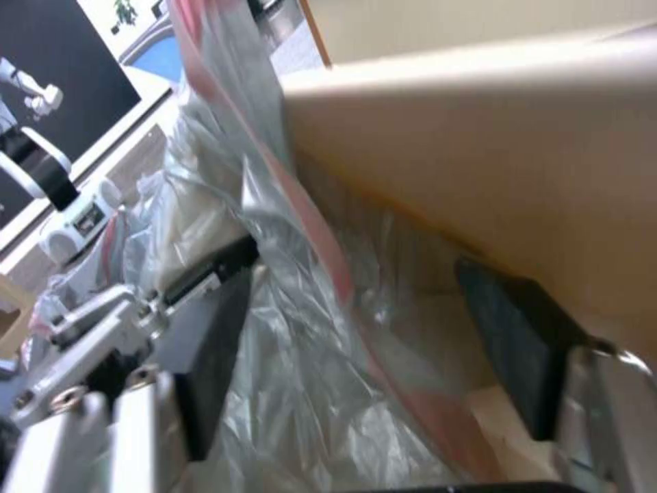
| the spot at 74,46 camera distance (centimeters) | 488 |
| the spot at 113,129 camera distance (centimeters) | 525 |
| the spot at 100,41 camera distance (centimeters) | 511 |
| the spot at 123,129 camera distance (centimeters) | 531 |
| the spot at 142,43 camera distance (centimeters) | 517 |
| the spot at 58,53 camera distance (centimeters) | 475 |
